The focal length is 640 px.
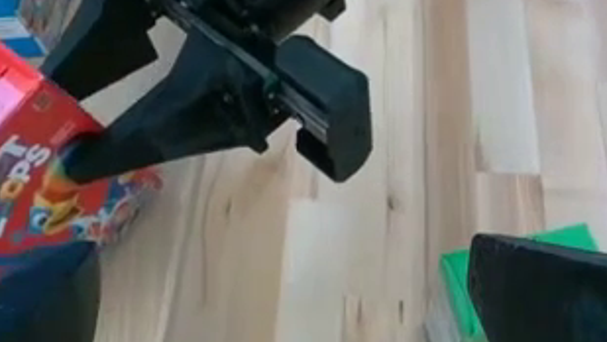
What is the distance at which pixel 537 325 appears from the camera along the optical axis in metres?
0.091

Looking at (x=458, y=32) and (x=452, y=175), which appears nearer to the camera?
(x=452, y=175)

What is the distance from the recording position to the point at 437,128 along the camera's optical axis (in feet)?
1.638

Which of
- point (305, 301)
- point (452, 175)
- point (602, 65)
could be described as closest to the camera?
point (305, 301)

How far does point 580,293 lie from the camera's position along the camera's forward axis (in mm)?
83

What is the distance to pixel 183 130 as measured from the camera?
253 millimetres

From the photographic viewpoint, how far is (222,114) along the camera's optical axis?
0.848ft

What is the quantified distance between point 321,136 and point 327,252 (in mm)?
232

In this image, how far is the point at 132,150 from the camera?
0.246 m

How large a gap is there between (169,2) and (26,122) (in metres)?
0.104

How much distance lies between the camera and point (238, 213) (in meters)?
0.478

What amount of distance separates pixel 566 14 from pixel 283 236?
296 mm

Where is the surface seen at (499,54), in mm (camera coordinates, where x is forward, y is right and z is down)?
(529, 154, -94)

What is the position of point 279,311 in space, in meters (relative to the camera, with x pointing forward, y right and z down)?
(0.438, -0.018, 0.096)

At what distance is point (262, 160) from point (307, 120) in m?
0.261

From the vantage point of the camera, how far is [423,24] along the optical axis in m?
0.552

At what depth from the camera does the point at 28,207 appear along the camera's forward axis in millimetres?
237

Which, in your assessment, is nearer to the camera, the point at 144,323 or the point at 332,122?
the point at 332,122

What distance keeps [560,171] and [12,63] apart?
1.272 feet

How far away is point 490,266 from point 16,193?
7.22 inches

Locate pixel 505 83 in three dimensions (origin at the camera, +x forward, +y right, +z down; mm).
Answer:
(514, 154, -68)

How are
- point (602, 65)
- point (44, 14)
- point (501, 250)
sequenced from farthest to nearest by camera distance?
1. point (602, 65)
2. point (44, 14)
3. point (501, 250)

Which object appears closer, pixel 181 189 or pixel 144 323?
pixel 144 323
